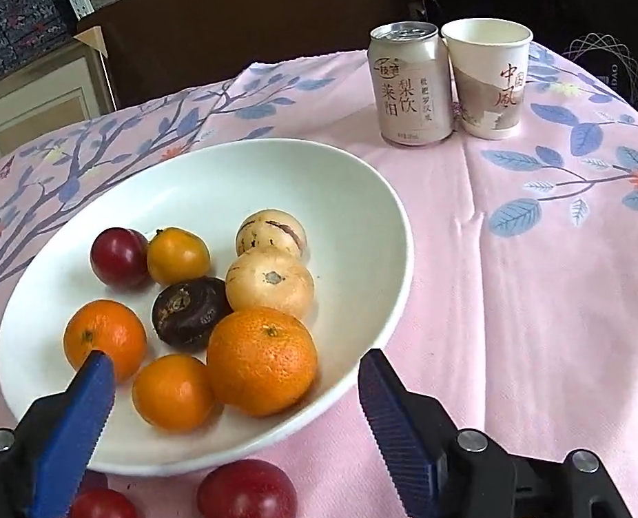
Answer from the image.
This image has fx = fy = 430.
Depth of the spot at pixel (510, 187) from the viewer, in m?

0.266

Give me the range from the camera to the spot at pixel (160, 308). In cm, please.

21.5

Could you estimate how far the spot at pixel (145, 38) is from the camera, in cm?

96.7

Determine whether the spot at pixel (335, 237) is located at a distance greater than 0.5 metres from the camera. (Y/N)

N.

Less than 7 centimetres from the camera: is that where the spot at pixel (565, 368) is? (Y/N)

N.

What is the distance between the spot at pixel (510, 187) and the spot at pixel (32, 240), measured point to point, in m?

0.410

